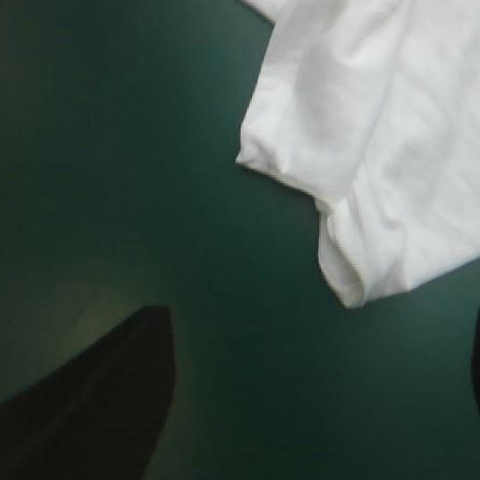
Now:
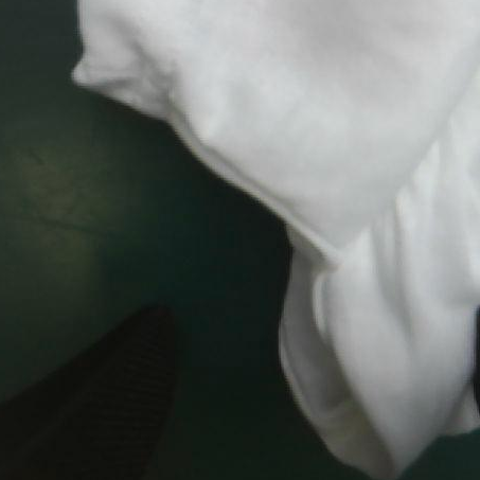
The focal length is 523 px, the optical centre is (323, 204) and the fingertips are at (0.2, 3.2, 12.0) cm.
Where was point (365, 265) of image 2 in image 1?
[346, 210]
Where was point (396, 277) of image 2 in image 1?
[358, 215]
